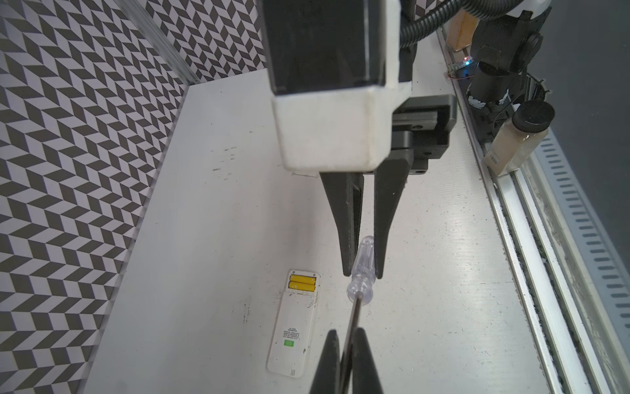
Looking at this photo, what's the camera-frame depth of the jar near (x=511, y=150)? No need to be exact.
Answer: 33 centimetres
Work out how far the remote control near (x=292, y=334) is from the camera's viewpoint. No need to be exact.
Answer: 34 centimetres
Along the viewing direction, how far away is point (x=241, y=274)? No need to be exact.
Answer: 40 centimetres
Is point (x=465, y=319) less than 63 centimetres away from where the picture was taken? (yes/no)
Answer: yes
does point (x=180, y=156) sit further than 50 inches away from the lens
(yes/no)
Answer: no
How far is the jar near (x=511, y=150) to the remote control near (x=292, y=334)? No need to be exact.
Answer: 42 centimetres
